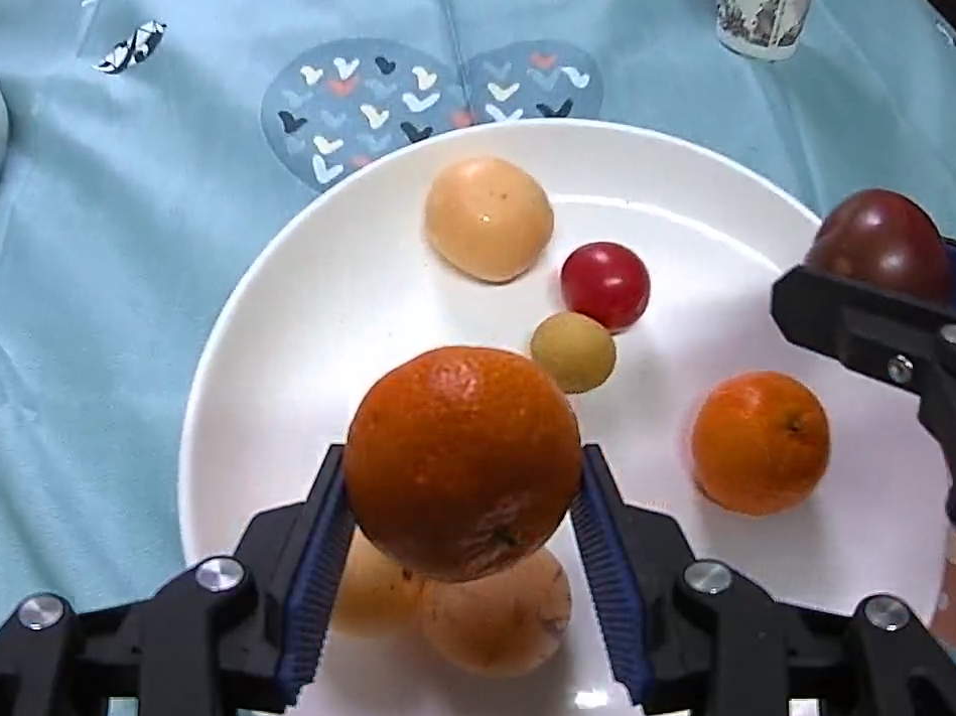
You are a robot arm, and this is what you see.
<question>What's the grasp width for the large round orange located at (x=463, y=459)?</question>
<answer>41 millimeters</answer>
